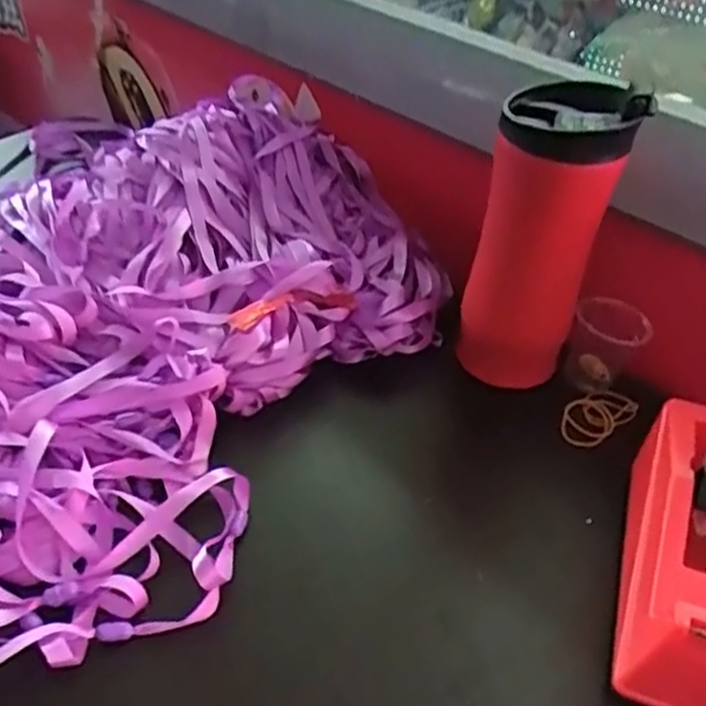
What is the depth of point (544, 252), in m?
0.421
